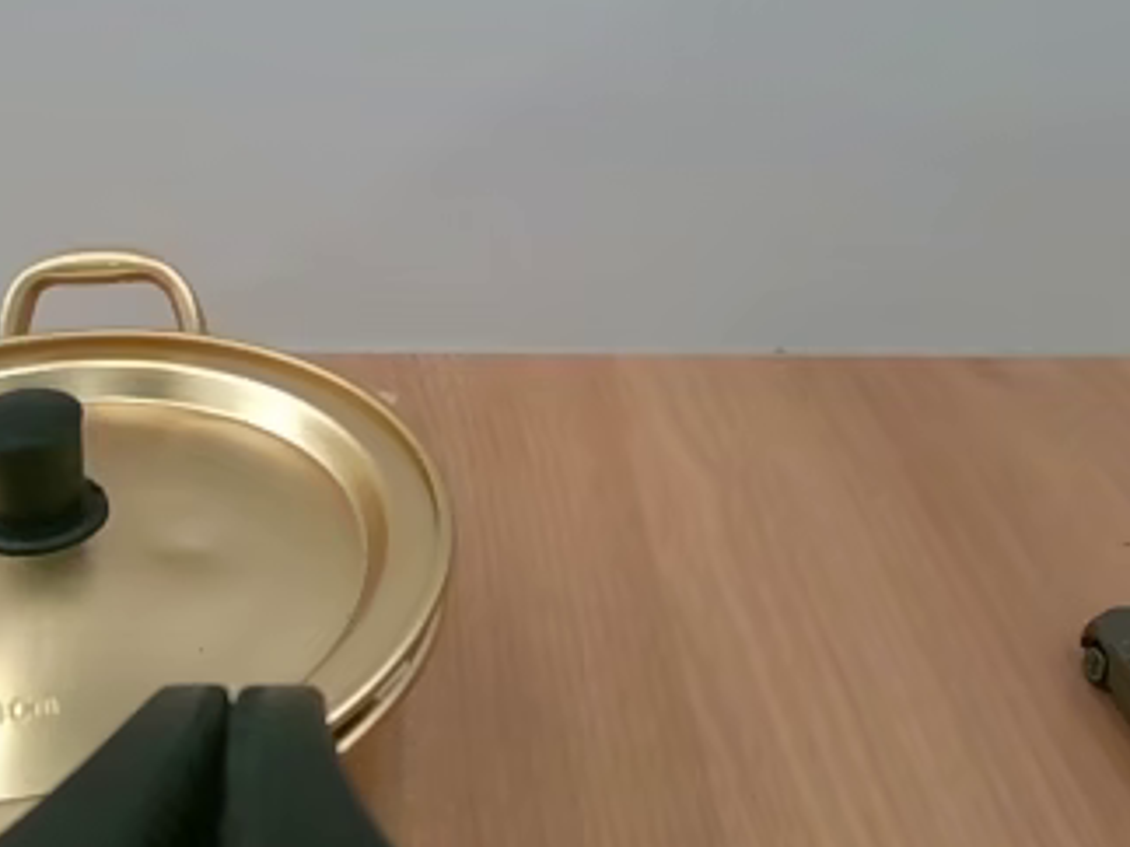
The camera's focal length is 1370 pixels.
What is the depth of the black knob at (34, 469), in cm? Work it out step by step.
True size ~ 3.1 cm
Edge pixels: (29, 389), (40, 550)
Apparent size = sqrt((40 - 29)**2 + (550 - 389)**2) = 161 px
Depth = focal length * true size / apparent size = 1370 * 3.1 / 161 = 26.4 cm
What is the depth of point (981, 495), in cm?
41.7
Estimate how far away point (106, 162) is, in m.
0.47
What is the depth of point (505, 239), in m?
0.48
